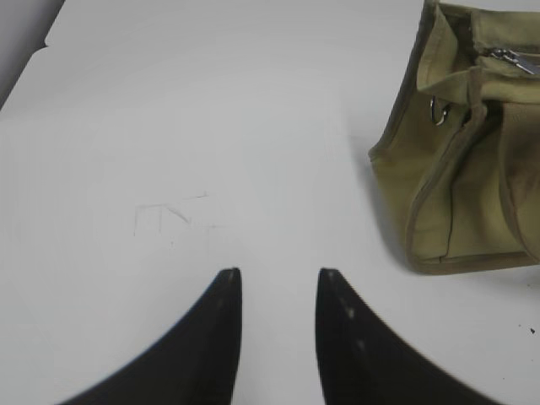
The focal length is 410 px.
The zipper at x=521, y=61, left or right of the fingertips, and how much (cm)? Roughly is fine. My estimate is 18 cm right.
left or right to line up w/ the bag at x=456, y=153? Right.
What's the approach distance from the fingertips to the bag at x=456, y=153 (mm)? Close to 204 mm.
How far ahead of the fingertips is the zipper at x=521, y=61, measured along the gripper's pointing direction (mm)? 220 mm more.
